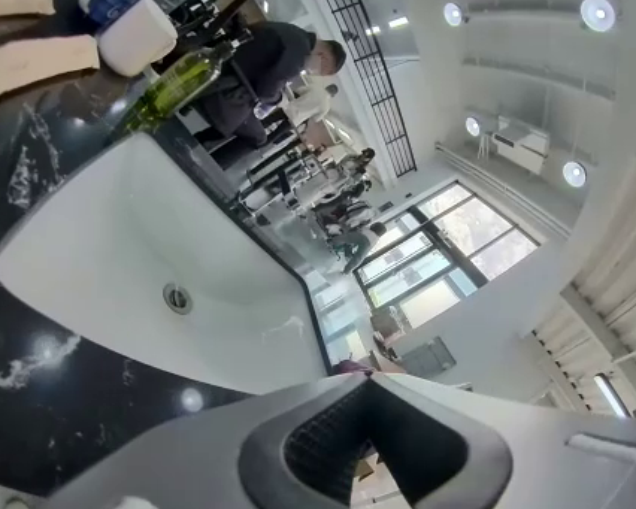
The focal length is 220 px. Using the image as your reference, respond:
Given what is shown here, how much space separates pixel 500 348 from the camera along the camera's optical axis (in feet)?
9.216

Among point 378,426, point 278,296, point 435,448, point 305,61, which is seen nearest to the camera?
point 435,448

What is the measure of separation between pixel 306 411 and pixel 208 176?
0.421 metres

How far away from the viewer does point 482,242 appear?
416.0 cm

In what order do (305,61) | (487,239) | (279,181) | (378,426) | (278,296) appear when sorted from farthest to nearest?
(487,239)
(305,61)
(278,296)
(279,181)
(378,426)

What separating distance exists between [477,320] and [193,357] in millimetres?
4277

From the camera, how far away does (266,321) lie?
495mm

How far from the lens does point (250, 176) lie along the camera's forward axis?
259.4cm

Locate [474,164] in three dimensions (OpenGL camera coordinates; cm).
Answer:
(387.6, 237.4, -465.7)

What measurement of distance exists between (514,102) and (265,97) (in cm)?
551.5

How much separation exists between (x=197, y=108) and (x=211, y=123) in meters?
0.104

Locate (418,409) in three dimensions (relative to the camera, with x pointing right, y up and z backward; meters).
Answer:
(0.033, -0.054, -0.063)

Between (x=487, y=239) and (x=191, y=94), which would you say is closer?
(x=191, y=94)

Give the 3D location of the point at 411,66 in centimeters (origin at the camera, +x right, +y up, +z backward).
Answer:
(193.6, 442.9, -404.8)

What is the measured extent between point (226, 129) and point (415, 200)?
5.492 metres

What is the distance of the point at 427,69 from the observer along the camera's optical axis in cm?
402.2

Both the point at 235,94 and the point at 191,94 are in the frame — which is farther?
the point at 235,94

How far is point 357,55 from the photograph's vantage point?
4.092m

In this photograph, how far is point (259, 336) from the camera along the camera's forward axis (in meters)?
0.468

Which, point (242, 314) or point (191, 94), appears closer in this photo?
point (191, 94)

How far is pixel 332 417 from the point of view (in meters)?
0.074

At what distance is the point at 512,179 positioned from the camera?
3.816 meters

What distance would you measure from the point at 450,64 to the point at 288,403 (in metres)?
6.601
